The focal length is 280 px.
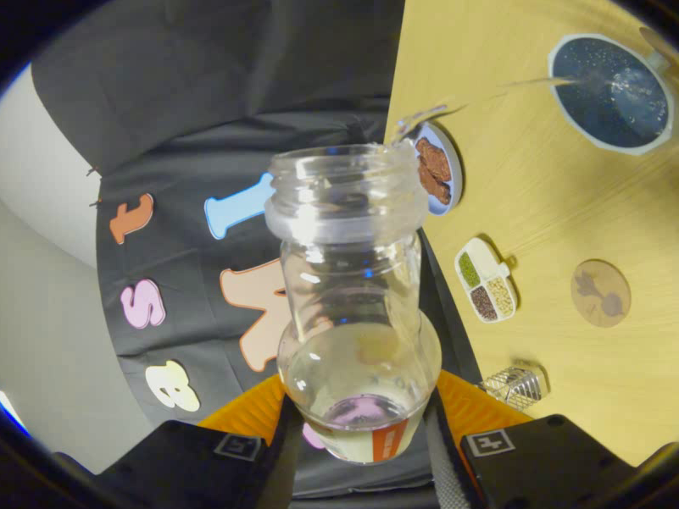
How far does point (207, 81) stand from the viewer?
69.6 cm

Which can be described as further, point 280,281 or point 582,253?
point 280,281

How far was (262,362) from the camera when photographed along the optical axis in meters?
0.738

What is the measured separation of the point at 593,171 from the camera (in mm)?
157

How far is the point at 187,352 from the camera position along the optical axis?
2.611ft

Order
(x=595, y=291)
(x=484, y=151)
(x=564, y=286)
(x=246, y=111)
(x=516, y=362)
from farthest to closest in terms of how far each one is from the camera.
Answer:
(x=246, y=111)
(x=516, y=362)
(x=484, y=151)
(x=564, y=286)
(x=595, y=291)

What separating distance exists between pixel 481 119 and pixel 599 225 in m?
0.219

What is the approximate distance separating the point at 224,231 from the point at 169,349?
53.2cm

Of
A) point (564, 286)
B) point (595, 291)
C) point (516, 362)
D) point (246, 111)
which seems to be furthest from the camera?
point (246, 111)

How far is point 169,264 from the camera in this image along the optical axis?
2.923 ft

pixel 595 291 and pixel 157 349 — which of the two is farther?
pixel 157 349

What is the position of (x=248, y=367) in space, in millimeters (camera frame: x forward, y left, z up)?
(745, 282, -385)

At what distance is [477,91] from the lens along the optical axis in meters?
0.268

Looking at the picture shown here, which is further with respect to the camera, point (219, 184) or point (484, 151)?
point (219, 184)

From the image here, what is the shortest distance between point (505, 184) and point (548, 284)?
0.510 feet

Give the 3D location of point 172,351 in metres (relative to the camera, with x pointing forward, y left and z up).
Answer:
(0.809, 0.609, -0.386)

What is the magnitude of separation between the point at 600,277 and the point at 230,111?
1.169 m

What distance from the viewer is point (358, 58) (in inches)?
28.06

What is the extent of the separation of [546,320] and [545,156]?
23.5 centimetres

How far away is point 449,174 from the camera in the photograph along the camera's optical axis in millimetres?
405

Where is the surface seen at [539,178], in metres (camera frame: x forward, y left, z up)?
(0.234, -0.214, 0.098)

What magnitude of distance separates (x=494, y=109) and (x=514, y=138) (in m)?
0.052

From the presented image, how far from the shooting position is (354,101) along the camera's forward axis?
0.928m
